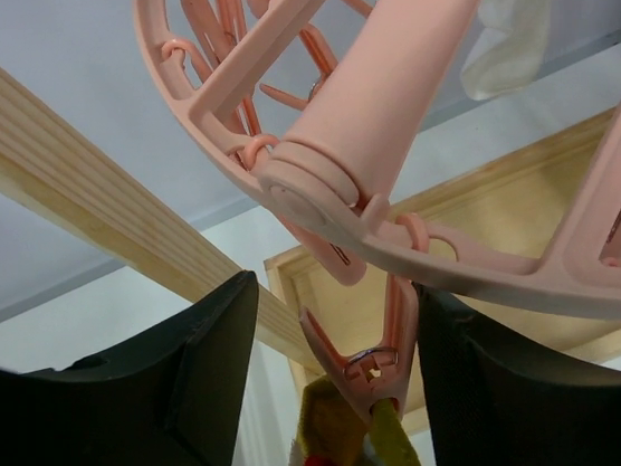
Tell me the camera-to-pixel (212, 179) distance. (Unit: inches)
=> 24.8
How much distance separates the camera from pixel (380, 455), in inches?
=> 5.3
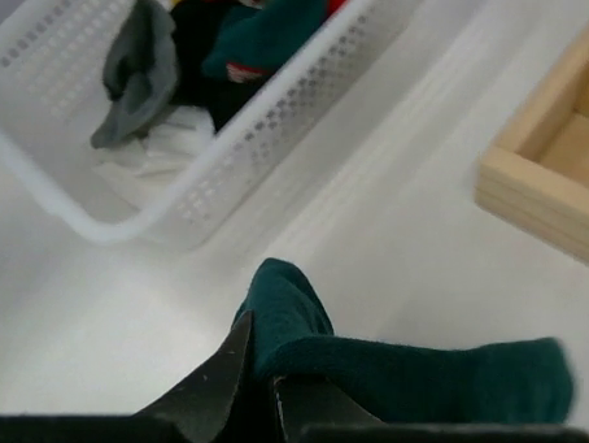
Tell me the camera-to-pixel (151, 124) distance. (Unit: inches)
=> 16.9
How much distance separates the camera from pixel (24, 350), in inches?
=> 15.2
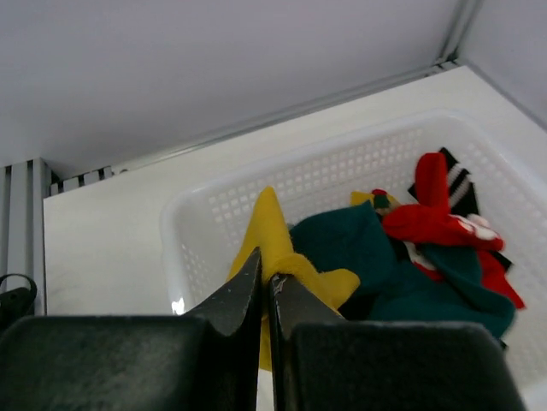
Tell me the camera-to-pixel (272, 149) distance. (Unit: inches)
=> 19.1
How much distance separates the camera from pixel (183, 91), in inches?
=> 19.5
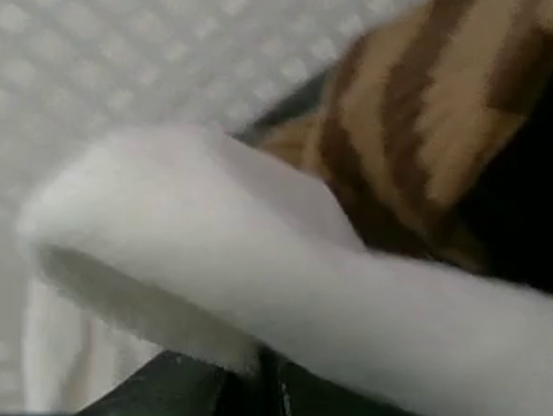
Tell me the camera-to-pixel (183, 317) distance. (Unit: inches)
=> 4.0
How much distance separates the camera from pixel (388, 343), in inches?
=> 3.3
